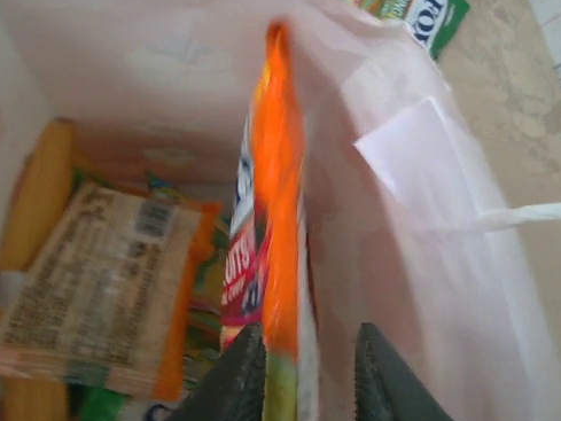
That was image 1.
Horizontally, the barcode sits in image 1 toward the left.
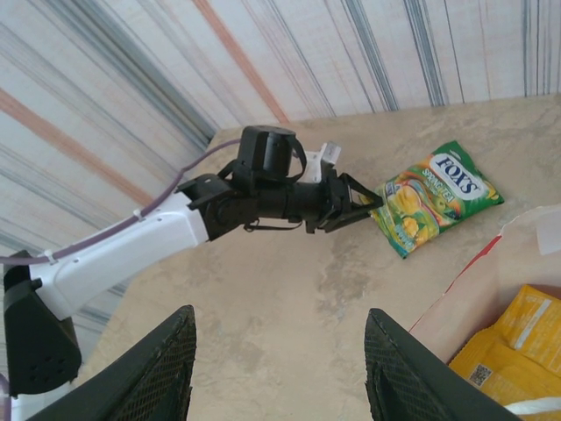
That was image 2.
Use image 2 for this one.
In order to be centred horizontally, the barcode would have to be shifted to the left.
